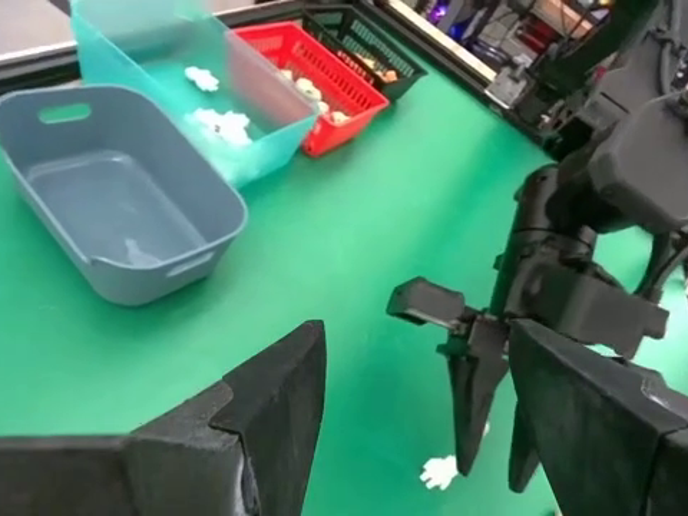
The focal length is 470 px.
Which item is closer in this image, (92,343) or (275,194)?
(92,343)

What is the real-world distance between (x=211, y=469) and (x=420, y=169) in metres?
0.56

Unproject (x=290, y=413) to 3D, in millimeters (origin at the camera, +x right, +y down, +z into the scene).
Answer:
(-9, 26, 79)

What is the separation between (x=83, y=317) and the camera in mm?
300

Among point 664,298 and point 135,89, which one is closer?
point 135,89

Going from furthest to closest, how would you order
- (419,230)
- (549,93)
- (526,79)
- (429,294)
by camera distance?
(526,79) → (549,93) → (419,230) → (429,294)

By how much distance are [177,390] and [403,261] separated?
0.811ft

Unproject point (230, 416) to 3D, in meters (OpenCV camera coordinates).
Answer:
(-0.015, 0.022, 0.064)

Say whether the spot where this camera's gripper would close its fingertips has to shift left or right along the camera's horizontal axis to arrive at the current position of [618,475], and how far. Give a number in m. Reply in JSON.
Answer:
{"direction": "right", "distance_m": 0.022}

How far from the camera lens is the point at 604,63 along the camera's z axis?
0.58 m

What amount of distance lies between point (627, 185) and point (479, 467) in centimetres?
24.3

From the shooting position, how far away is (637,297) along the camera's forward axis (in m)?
0.23

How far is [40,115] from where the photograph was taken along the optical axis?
326 millimetres

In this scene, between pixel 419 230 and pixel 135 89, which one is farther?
pixel 419 230

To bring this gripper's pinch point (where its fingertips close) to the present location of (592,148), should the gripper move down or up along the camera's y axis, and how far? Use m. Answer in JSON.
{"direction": "up", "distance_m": 0.089}

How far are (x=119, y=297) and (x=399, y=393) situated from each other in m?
0.21

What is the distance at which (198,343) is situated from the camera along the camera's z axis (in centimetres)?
32.2

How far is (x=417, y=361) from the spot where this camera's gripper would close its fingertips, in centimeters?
29.9

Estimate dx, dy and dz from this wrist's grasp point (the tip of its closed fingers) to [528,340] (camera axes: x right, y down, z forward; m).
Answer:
(0.020, -0.003, -0.015)

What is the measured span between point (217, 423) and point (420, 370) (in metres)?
0.35

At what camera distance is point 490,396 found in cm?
28.0

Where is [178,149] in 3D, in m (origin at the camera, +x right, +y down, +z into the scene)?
(-0.122, -0.080, 0.355)

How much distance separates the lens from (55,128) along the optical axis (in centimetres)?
33.8

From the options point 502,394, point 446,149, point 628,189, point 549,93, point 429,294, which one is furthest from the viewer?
point 549,93

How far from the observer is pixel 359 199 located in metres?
0.49

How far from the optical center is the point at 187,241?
36.2 centimetres

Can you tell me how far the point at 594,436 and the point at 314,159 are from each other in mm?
455
